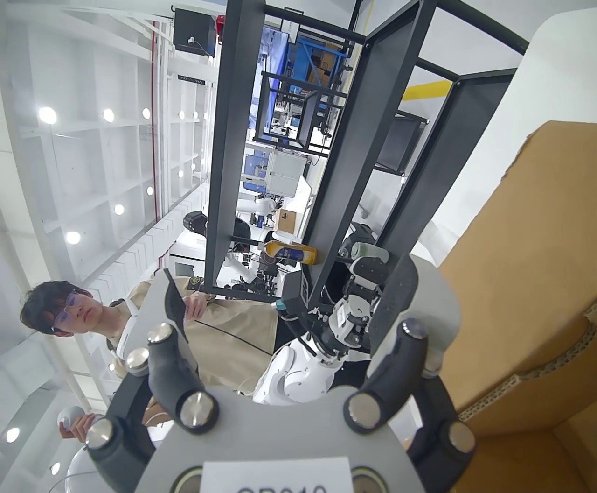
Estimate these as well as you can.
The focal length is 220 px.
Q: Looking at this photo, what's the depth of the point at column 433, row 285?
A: About 0.083 meters from the camera.
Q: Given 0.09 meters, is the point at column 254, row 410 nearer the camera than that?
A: yes
